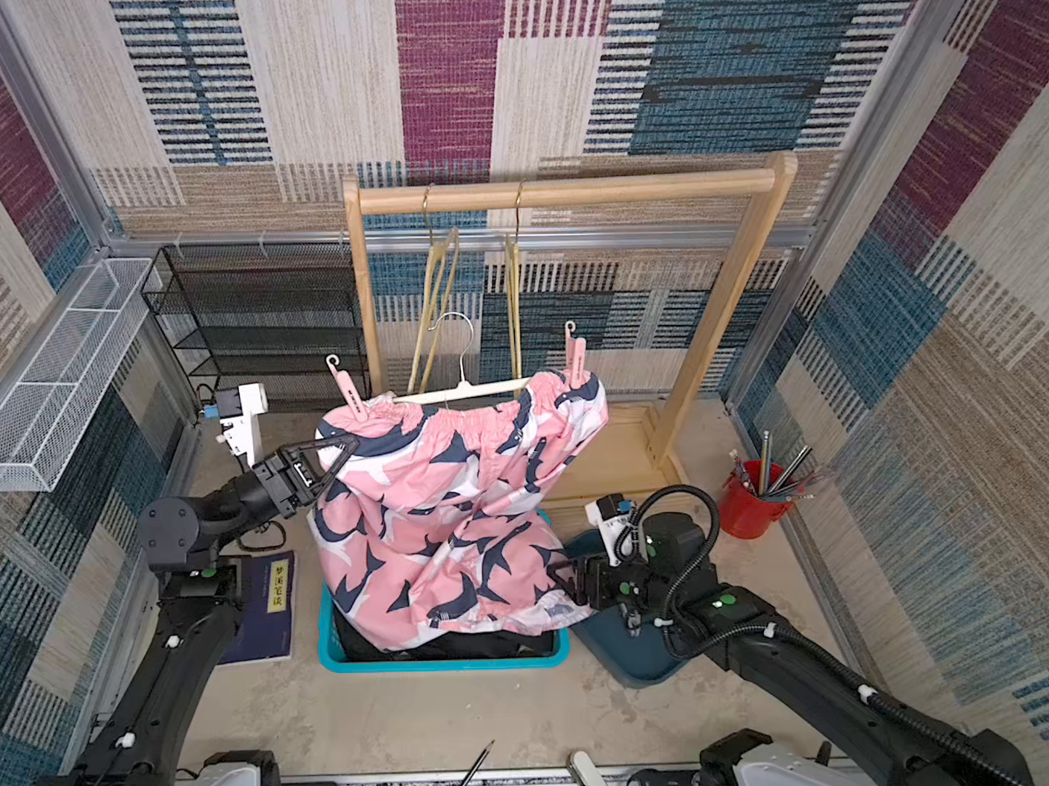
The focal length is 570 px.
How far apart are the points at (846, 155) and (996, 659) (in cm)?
73.4
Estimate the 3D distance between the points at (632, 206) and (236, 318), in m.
0.749
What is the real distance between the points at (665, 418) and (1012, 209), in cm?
48.8
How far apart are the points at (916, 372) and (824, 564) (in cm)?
37.5
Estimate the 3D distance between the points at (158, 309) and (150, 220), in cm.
16.1
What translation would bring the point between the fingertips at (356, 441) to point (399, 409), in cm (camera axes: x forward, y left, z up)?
-0.6, -4.8, 3.5
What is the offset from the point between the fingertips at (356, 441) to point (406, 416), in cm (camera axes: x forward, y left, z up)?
-0.1, -5.6, 2.8
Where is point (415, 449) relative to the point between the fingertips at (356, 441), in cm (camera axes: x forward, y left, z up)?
0.6, -6.5, -0.8
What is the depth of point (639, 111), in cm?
82.3
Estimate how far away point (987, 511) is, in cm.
68.7
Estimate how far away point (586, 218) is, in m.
0.960
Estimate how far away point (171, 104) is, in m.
0.801
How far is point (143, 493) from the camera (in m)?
1.081
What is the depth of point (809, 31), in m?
0.750
